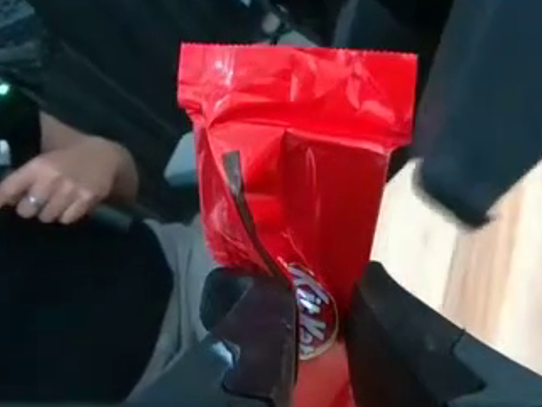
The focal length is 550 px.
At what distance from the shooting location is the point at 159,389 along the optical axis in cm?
6.1

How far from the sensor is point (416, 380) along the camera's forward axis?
67mm

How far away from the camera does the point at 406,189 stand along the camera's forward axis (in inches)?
13.77

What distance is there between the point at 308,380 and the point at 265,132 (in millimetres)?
45

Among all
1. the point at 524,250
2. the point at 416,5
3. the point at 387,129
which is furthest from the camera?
the point at 524,250

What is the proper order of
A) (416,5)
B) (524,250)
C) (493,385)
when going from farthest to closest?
(524,250), (416,5), (493,385)

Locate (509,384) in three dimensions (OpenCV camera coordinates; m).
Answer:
(0.027, 0.020, 0.062)

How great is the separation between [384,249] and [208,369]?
282 millimetres

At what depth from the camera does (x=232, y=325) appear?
7.7cm

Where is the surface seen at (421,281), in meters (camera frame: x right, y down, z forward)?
(0.083, 0.043, 0.304)

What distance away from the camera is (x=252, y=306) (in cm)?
8.4

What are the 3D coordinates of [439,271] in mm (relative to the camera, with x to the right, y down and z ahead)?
(92, 37, 299)

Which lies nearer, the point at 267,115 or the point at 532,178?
the point at 267,115

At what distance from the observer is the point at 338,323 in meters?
0.097

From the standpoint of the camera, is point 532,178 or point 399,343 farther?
point 532,178

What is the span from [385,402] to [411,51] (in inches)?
3.18

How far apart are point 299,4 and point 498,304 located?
0.174 m

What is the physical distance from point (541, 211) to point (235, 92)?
232mm

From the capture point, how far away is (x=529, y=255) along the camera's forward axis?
0.877ft

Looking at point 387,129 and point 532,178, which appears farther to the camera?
point 532,178

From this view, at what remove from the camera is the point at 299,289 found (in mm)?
94

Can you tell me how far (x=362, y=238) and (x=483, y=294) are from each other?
8.17 inches

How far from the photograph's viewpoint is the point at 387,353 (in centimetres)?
7.7
